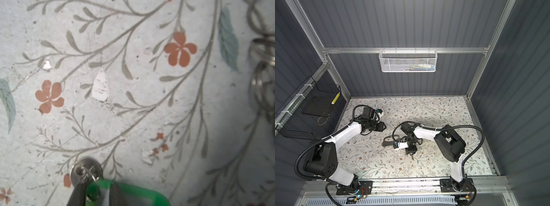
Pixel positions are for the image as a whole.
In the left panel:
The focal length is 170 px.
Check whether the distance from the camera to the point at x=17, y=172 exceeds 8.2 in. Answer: no
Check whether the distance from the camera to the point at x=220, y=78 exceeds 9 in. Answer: no
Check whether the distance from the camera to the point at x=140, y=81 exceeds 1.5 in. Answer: yes
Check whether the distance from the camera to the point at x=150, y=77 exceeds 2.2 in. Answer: yes
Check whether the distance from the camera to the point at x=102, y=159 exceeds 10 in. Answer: no
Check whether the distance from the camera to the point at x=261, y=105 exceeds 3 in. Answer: yes
